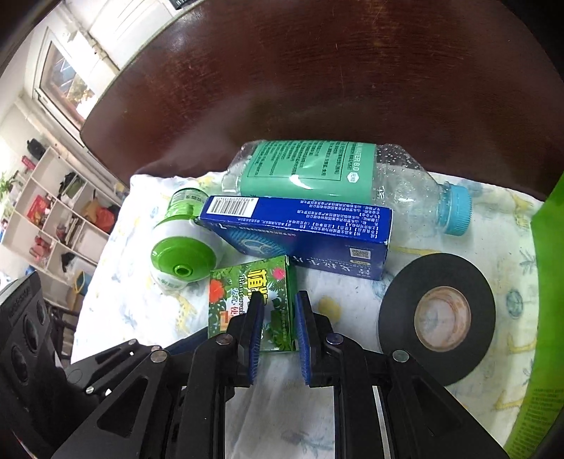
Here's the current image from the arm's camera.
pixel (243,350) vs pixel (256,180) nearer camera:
pixel (243,350)
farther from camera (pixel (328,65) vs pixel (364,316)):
pixel (364,316)
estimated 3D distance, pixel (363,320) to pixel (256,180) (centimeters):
10
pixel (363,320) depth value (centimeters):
12
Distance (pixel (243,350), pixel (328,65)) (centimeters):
14
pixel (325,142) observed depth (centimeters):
11
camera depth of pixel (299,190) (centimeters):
11
